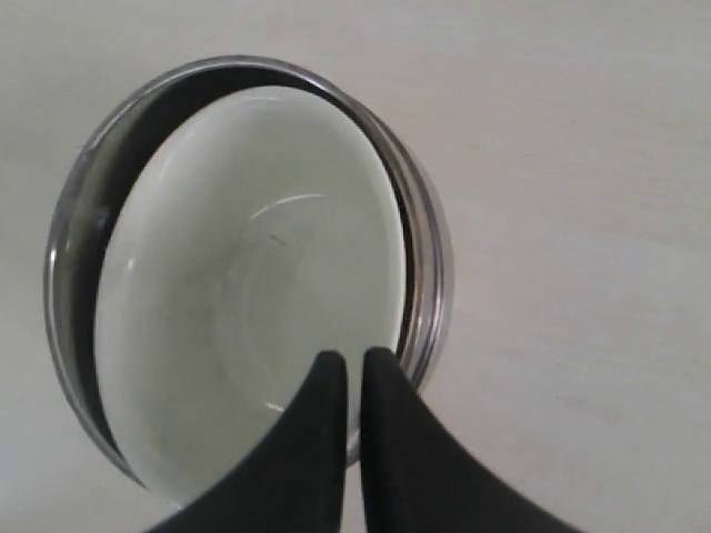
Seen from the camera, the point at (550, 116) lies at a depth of 21.0cm.
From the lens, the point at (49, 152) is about 31.8cm away.
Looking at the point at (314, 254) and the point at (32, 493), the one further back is the point at (32, 493).
